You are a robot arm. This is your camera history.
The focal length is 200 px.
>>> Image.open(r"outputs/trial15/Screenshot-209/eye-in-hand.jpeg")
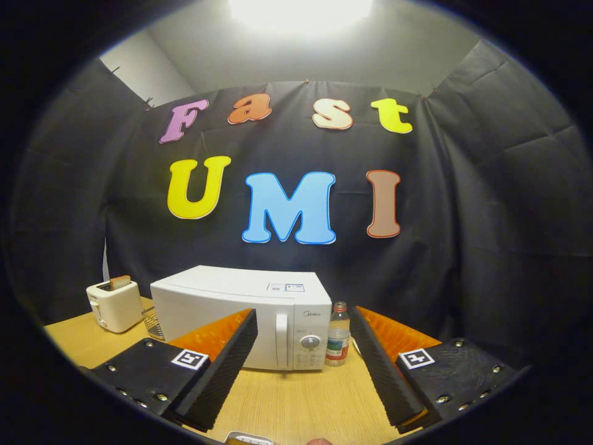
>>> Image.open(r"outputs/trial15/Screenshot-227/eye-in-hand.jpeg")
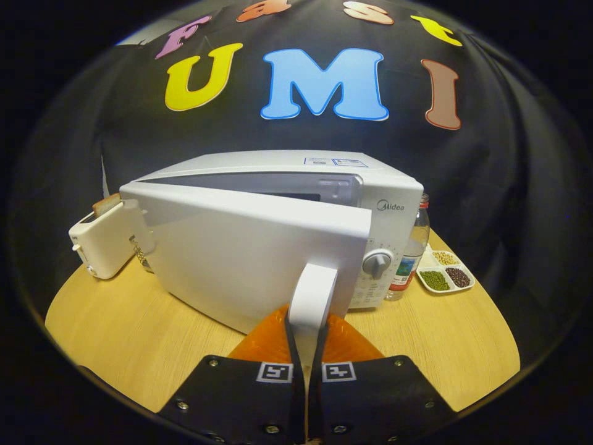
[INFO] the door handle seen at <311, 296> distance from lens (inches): 4.1
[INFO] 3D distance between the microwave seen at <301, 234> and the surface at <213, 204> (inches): 2.5
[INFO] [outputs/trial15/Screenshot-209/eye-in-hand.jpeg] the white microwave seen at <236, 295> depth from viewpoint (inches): 13.4
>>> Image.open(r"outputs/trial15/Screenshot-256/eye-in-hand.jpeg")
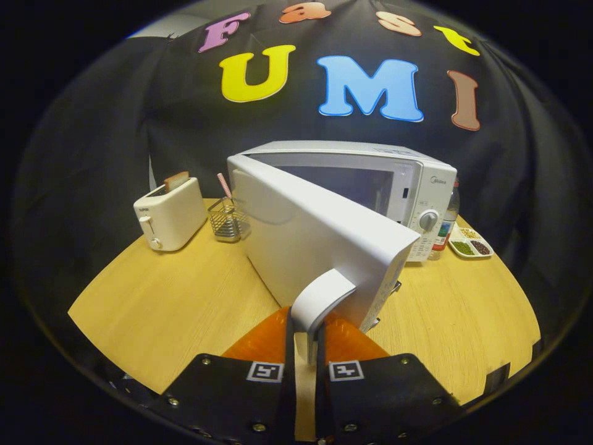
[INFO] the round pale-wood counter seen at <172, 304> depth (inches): 12.0
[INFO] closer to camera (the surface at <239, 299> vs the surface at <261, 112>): surface at <239, 299>
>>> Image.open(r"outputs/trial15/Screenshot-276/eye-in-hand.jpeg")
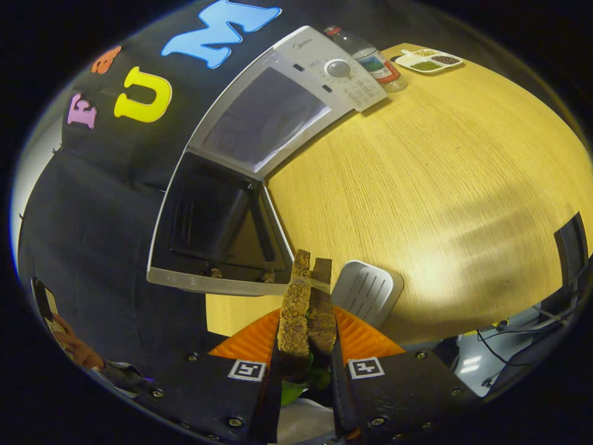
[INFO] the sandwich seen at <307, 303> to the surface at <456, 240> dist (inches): 7.8
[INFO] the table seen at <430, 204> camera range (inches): 8.7
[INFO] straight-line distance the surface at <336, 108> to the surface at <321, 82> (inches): 3.1
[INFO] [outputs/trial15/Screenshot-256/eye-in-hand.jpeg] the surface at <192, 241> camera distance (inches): 19.9
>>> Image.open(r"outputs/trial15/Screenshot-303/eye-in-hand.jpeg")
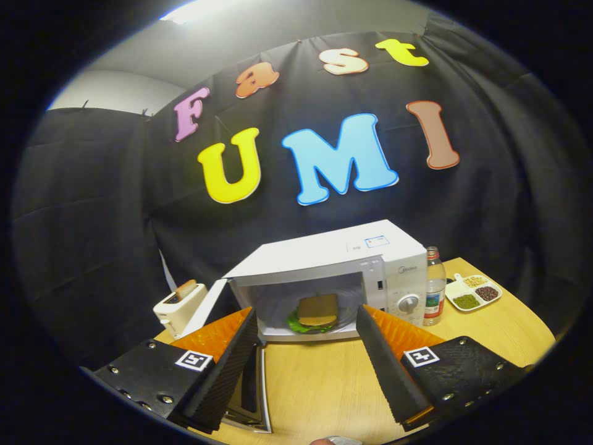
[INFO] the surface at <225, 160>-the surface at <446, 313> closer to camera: surface at <446, 313>
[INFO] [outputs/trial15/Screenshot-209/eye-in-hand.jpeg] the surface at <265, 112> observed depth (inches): 32.0
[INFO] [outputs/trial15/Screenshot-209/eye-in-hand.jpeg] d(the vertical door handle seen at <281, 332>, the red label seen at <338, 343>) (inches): 5.9
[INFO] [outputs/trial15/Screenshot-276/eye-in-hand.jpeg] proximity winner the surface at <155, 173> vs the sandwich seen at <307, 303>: sandwich seen at <307, 303>
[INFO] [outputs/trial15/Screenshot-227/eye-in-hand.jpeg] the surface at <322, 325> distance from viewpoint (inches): 4.1
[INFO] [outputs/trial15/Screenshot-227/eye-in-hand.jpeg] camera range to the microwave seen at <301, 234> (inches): 4.4
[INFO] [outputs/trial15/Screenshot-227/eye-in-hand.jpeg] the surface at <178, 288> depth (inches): 9.8
